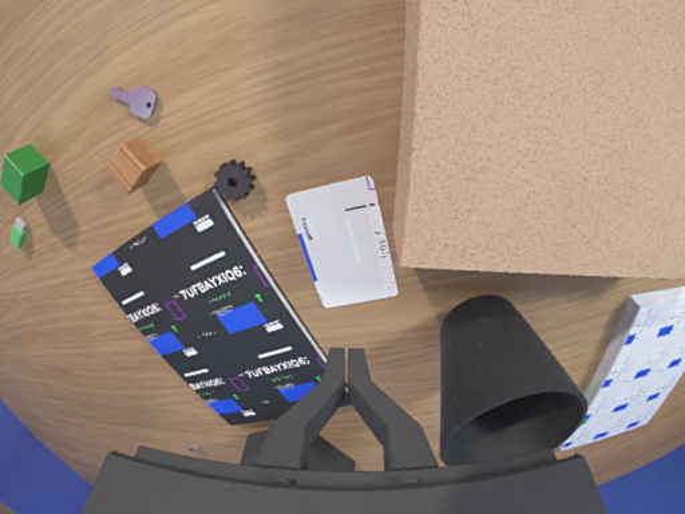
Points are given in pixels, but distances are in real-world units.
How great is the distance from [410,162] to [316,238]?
0.093 m

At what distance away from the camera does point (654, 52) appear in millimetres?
94

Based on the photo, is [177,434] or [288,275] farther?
[177,434]

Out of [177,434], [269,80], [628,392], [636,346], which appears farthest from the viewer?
[177,434]

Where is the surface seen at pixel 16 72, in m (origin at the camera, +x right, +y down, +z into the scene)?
(-0.268, -0.151, 0.156)

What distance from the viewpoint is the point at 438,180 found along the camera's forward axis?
14.0 cm

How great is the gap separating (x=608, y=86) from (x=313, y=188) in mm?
170

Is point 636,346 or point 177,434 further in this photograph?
point 177,434

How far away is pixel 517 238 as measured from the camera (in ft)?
0.493

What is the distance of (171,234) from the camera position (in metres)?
0.210

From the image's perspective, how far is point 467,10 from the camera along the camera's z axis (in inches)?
4.07

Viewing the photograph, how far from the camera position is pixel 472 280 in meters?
0.222

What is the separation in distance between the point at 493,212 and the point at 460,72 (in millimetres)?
64

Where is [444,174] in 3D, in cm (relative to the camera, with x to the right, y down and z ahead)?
(4.4, -3.5, 13.9)

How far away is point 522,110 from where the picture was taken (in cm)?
12.1

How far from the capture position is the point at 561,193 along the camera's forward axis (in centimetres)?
13.7
